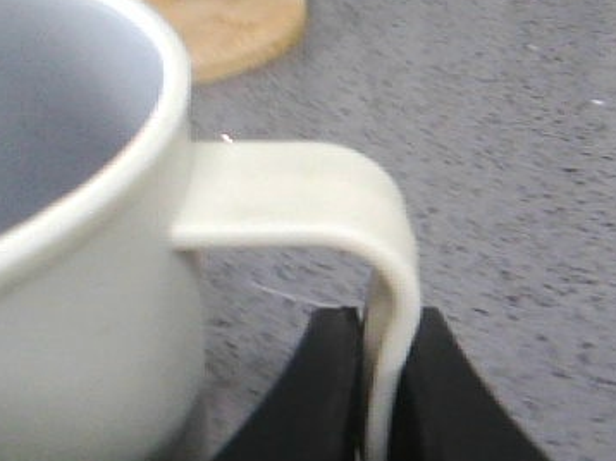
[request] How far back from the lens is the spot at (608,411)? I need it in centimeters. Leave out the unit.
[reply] 18.5
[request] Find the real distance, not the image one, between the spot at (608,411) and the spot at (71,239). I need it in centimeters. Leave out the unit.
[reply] 14.6
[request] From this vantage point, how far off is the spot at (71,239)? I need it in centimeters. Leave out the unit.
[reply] 7.4
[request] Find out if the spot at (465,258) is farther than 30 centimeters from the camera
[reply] No.
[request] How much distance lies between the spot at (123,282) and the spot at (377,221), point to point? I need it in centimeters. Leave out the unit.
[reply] 2.7
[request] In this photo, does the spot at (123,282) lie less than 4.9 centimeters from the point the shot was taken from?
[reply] No.
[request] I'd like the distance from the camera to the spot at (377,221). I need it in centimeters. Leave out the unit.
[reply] 9.1
